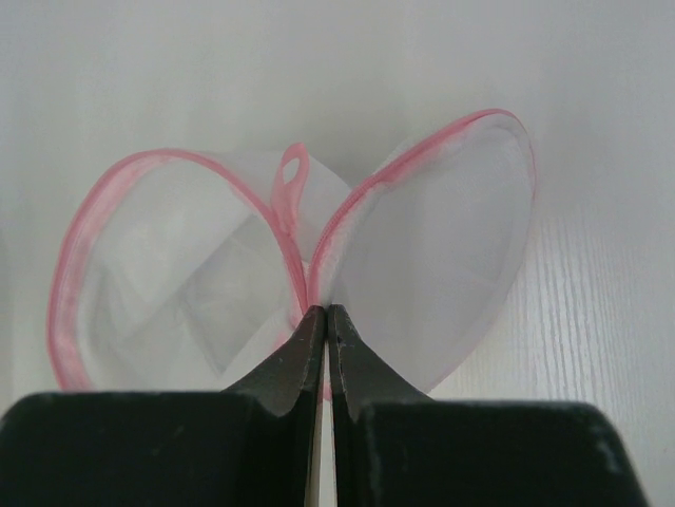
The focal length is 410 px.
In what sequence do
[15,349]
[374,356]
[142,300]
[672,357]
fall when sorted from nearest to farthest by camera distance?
1. [374,356]
2. [672,357]
3. [142,300]
4. [15,349]

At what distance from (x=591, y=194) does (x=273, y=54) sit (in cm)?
24.0

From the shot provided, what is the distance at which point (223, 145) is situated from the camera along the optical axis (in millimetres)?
321

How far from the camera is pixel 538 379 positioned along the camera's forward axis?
256 millimetres

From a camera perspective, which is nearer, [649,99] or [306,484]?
[306,484]

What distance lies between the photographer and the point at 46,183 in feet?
1.229

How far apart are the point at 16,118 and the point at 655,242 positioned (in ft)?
1.724

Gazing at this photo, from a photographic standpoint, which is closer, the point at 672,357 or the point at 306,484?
the point at 306,484

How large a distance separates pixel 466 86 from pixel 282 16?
0.149 metres

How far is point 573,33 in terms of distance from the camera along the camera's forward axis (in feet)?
0.825

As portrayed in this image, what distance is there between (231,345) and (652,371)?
0.915 ft

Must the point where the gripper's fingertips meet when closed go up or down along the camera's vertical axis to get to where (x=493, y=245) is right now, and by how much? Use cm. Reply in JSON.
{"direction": "up", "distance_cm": 2.7}

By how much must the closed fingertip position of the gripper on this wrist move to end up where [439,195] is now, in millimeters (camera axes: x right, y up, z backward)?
(70, 60, -120)

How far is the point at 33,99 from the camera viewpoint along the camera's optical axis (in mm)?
380

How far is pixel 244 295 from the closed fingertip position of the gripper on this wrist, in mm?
186

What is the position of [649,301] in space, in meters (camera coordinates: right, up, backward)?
(0.182, -0.026, -0.239)

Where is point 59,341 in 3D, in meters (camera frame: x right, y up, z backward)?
(-0.251, -0.076, -0.369)

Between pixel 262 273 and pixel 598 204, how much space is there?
231mm

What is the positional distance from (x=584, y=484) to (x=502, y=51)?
0.951 feet

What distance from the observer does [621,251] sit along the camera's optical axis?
243 mm

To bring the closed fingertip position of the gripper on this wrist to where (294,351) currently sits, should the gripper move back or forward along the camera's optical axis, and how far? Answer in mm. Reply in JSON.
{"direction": "back", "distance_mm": 50}

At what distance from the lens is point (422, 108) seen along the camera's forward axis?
0.277 meters

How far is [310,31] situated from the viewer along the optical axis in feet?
0.987

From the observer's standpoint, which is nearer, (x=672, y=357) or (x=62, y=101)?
(x=672, y=357)

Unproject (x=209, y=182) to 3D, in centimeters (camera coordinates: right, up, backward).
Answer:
(-10.2, 6.0, -33.0)

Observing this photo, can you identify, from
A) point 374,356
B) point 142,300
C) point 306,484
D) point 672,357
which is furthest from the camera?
point 142,300

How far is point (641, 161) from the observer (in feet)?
0.789
